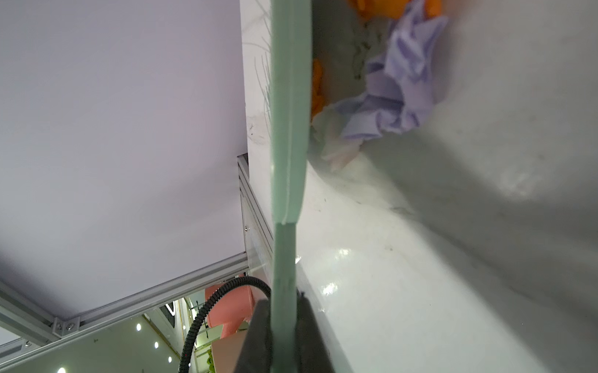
depth of the spot at pixel [415, 215]
(in centimetres) Answer: around 9.9 cm
Say the depth of the spot at pixel [236, 185]. (in centimetres) Answer: around 45.5 cm
Which is further off, the spot at pixel [411, 283] or the spot at pixel [498, 84]? Answer: the spot at pixel [411, 283]
depth from camera for the spot at pixel [151, 127]
(in centimetres) Answer: around 31.1 cm
I want to know how far the spot at pixel [303, 242] is from the camera. (in centimetres) Answer: around 22.3 cm
